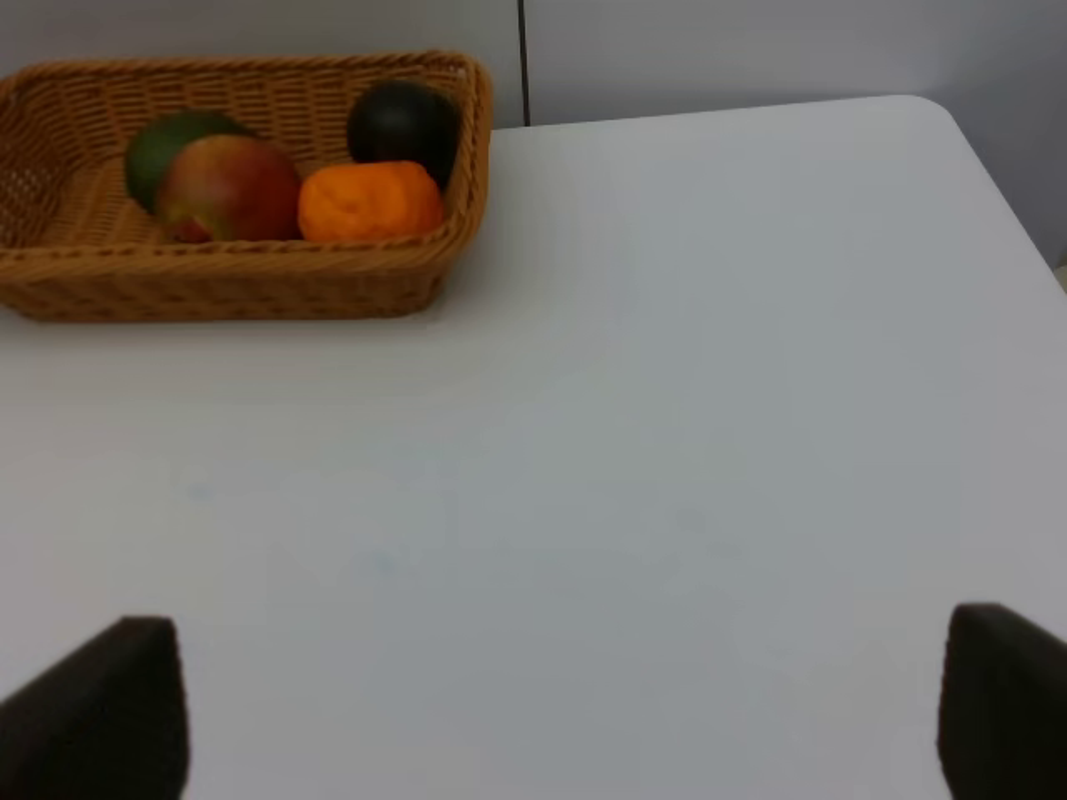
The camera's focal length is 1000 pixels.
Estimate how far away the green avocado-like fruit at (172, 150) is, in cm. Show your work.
Actual size ≈ 6.7 cm
Edge pixels: (127, 185), (222, 113)
Size in pixels = sqrt((222 - 127)^2 + (185 - 113)^2) = 119 px
Depth = focal length * actual size / size in pixels = 1000 * 6.7 / 119 = 56.3 cm
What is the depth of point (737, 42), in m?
0.667
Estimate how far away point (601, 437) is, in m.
0.484
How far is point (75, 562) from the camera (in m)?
0.452
